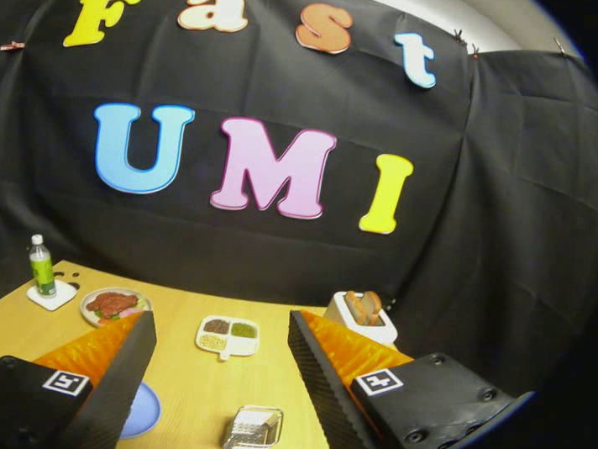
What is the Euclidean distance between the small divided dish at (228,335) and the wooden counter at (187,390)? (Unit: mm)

225 millimeters

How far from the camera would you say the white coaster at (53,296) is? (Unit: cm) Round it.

About 53 centimeters.

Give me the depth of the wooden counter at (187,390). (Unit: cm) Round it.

Looks like 43 centimeters.

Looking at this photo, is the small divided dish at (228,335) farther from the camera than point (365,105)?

nope

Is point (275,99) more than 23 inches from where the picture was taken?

yep

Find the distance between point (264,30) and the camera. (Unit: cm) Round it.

It's 66 centimeters away.

